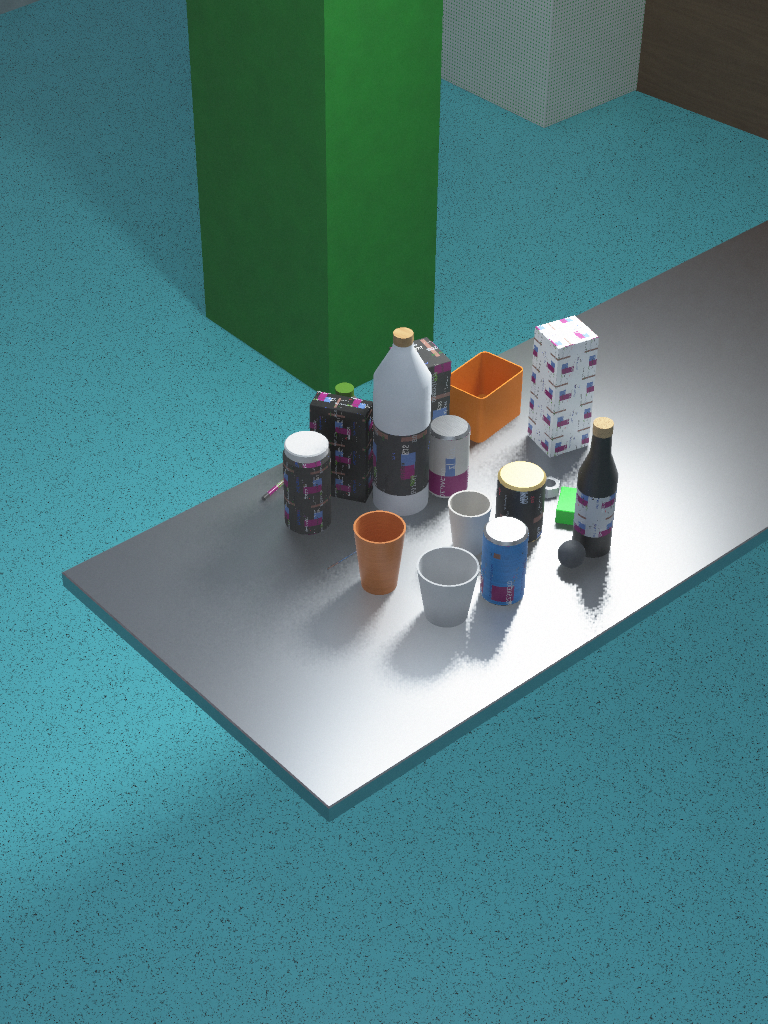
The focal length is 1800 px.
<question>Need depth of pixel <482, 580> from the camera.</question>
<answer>~2.64 m</answer>
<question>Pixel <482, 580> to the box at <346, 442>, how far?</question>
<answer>~0.32 m</answer>
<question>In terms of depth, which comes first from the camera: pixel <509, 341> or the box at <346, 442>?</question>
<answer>The box at <346, 442></answer>
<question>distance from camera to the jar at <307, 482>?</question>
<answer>~2.71 m</answer>
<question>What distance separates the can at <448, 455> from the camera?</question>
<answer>~2.79 m</answer>
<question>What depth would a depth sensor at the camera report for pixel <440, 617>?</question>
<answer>~2.60 m</answer>
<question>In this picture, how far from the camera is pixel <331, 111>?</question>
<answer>~3.89 m</answer>
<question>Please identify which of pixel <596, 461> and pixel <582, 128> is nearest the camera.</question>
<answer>Pixel <596, 461></answer>
